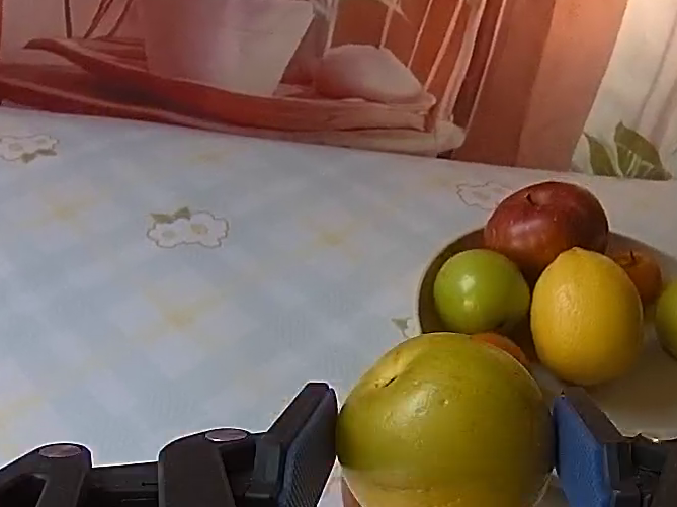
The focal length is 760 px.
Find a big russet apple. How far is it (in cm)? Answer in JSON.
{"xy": [542, 220], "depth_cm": 37.9}
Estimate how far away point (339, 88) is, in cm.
59.9
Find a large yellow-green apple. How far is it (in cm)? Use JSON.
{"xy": [446, 425], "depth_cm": 13.2}
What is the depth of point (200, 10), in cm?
54.7
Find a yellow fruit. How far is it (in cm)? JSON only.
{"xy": [587, 303], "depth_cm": 33.6}
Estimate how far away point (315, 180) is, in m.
0.474
